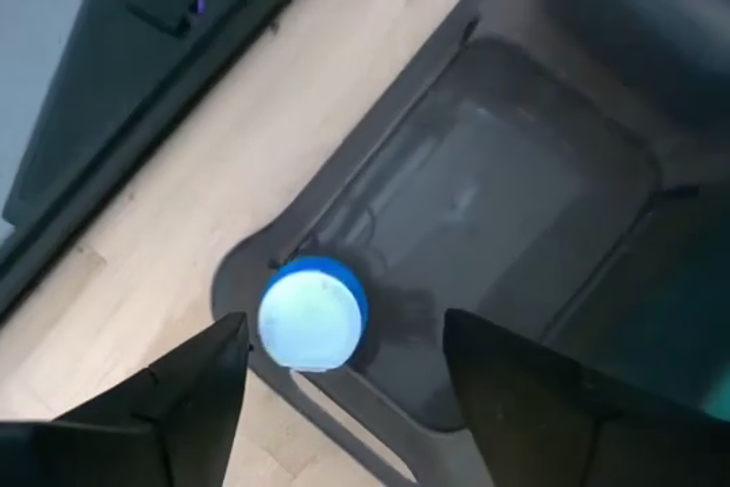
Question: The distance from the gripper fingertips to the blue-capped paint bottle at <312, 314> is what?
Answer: Approximately 0.3 in.

